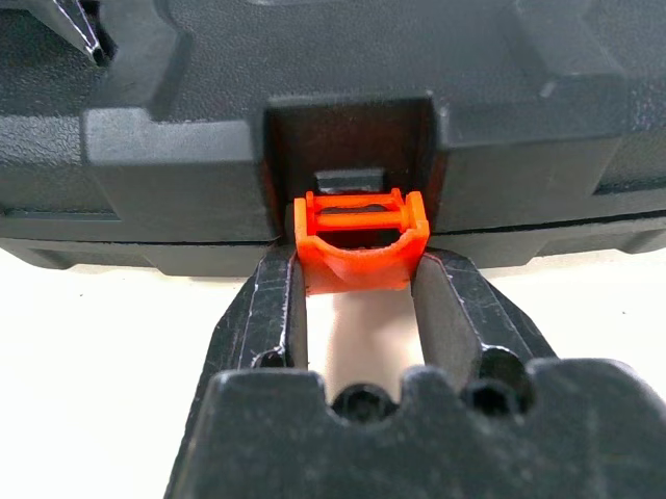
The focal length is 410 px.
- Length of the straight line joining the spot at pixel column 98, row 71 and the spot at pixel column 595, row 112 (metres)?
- approx. 0.107m
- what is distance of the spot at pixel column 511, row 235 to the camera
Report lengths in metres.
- approx. 0.100m
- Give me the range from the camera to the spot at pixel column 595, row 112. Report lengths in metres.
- approx. 0.077m
